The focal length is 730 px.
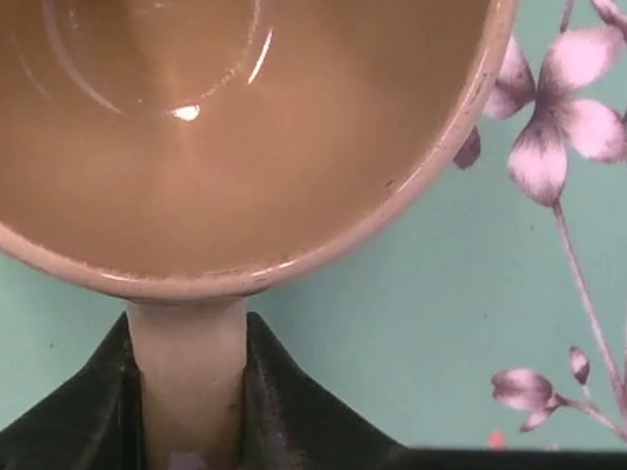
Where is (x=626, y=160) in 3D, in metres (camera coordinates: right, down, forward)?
(0.084, -0.020, 0.213)

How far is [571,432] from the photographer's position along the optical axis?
8.76 inches

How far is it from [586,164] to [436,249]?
0.157 ft

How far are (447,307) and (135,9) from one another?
0.374ft

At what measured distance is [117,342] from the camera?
116 mm

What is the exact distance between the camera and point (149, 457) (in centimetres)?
11.1

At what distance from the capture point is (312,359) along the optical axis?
0.195m

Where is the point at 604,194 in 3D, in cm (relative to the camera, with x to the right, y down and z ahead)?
(7.8, -1.1, 21.3)

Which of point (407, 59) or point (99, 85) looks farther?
point (99, 85)

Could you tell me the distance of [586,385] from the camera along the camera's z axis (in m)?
0.221

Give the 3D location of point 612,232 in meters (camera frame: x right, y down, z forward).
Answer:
(0.082, -0.001, 0.216)

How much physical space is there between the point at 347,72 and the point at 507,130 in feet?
0.277

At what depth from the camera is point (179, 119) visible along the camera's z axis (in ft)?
0.486

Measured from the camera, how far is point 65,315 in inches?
6.85

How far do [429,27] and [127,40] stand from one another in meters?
0.066

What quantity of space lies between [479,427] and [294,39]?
12.7 centimetres

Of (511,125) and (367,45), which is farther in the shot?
(511,125)

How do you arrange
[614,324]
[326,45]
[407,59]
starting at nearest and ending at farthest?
[407,59] < [326,45] < [614,324]

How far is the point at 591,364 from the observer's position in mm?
221

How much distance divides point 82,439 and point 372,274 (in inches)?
4.93

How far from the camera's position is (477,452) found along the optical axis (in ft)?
0.119

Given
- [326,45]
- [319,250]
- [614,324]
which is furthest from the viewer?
[614,324]

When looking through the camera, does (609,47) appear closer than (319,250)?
No
